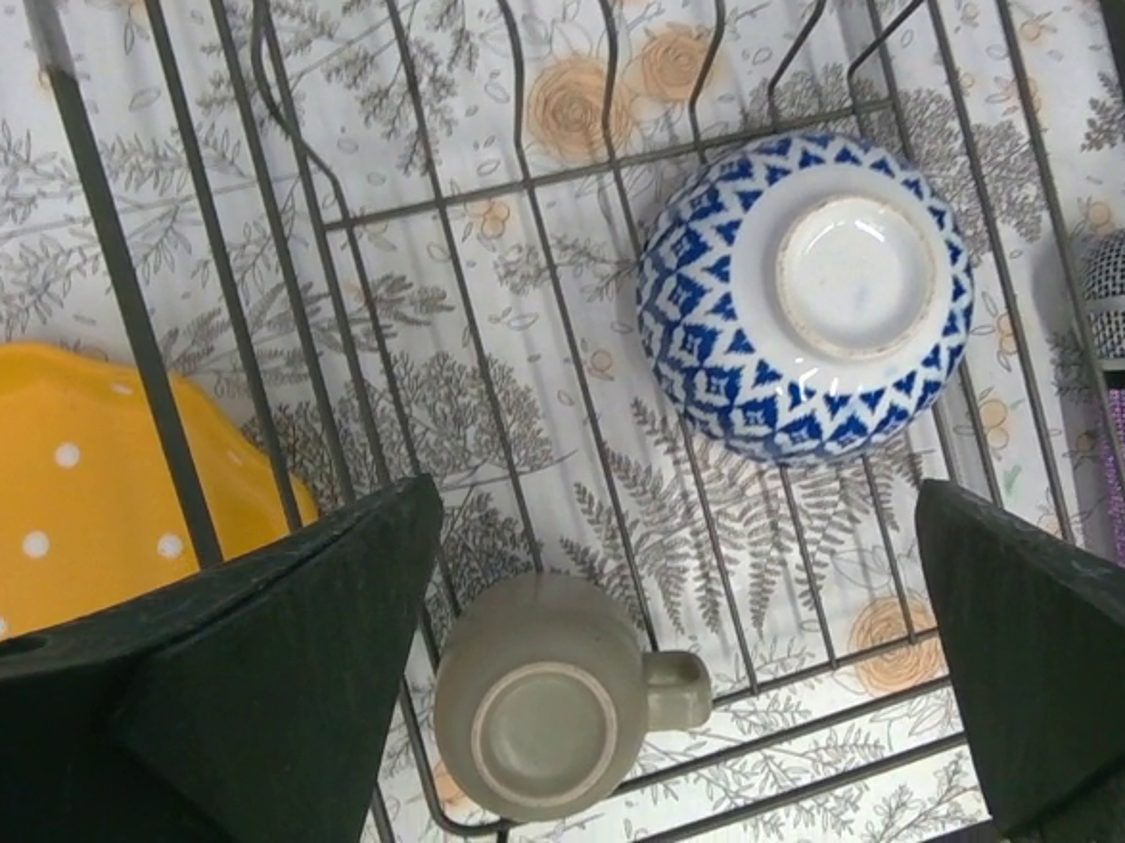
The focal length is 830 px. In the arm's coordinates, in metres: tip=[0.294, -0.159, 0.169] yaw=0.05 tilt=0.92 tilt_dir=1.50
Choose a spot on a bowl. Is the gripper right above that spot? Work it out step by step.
Bowl: at (805, 297)
Going straight down, the gripper lands at: (607, 457)
Offset right in the picture ≈ 0.050 m
Offset up in the picture ≈ 0.049 m
Picture right, in the arm's axes = (cos(yaw), sin(yaw)) = (cos(0.05), sin(0.05)) = (0.999, 0.050)
Picture up, in the arm's axes = (-sin(yaw), cos(yaw)) = (-0.050, 0.999)
Move = offset right * picture right + offset up * picture up = 0.050 * (0.999, 0.050) + 0.049 * (-0.050, 0.999) = (0.048, 0.051) m
Goal = tip + move = (0.294, -0.159) + (0.048, 0.051) = (0.342, -0.108) m
Length of the move = sqrt(0.048^2 + 0.051^2) = 0.070 m
Lined up (within 0.02 m)? 0.070 >= 0.02, so no
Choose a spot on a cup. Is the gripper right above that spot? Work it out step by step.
Cup: at (545, 700)
Going straight down, the gripper lands at: (607, 457)
Offset right in the picture ≈ -0.022 m
Offset up in the picture ≈ -0.062 m
Picture right, in the arm's axes = (cos(yaw), sin(yaw)) = (cos(0.05), sin(0.05)) = (0.999, 0.050)
Picture up, in the arm's axes = (-sin(yaw), cos(yaw)) = (-0.050, 0.999)
Move = offset right * picture right + offset up * picture up = -0.022 * (0.999, 0.050) + (-0.062) * (-0.050, 0.999) = (-0.019, -0.063) m
Goal = tip + move = (0.294, -0.159) + (-0.019, -0.063) = (0.275, -0.222) m
Length of the move = sqrt((-0.019)^2 + (-0.063)^2) = 0.066 m
Lined up (within 0.02 m)? 0.066 >= 0.02, so no
